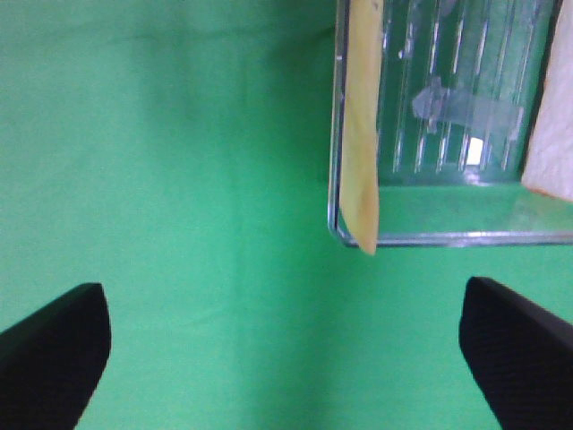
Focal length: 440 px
Q1. does the point at column 530, row 279 sit further than 5.6 inches away from the lens
Yes or no?
A1. yes

Q2. camera to the point at column 177, row 297 distance pls
Answer in a sentence.
A2. The distance between the camera and the point at column 177, row 297 comes out to 9.7 inches.

Q3. camera to the point at column 516, row 362 distance pls
Answer in a sentence.
A3. The distance from the camera to the point at column 516, row 362 is 3.8 inches.

Q4. Guess how far the point at column 75, row 361 is from the lens. Answer in a sentence.
A4. Measured from the camera, the point at column 75, row 361 is 4.0 inches away.

Q5. Looking at this photo, what's the depth of the point at column 167, row 362? Answer in a sentence.
A5. The point at column 167, row 362 appears at a camera distance of 10.4 inches.

Q6. What depth would a depth sensor at the camera report for the point at column 206, row 349? Answer in a sentence.
A6. From where the picture was taken, the point at column 206, row 349 is about 10.3 inches away.

